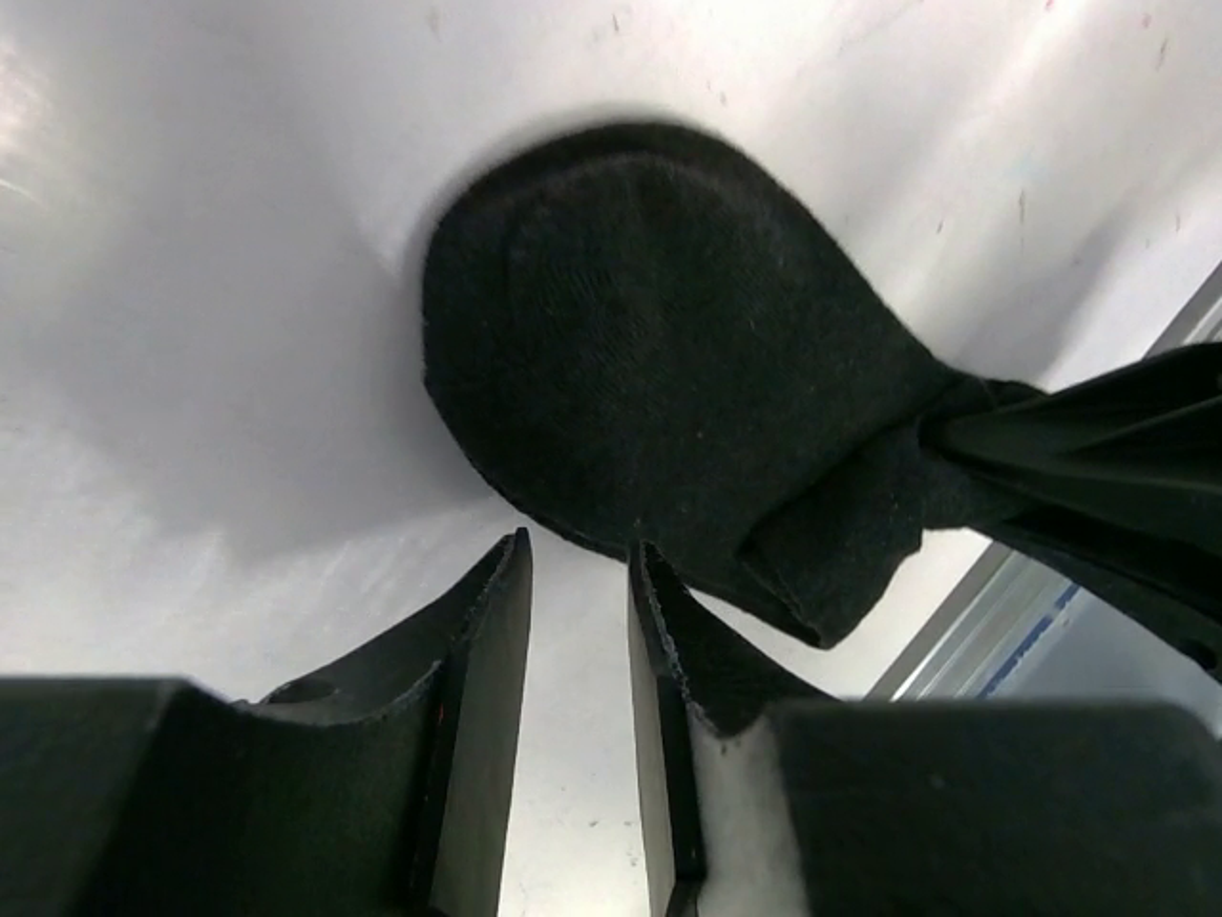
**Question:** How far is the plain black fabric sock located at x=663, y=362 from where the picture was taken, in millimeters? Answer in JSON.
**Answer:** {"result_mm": 161}

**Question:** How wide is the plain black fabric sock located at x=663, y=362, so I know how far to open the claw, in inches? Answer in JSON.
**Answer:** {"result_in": 3.6}

